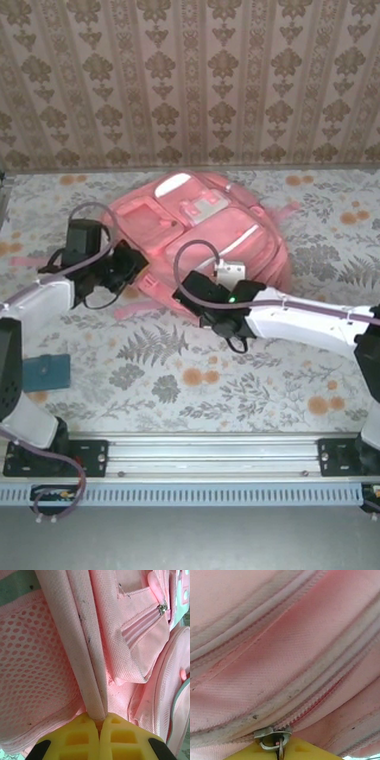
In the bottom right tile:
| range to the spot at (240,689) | 3 inches. |
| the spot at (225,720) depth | 3 inches. |
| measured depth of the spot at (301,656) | 3 inches. |
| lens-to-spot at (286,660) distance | 3 inches. |
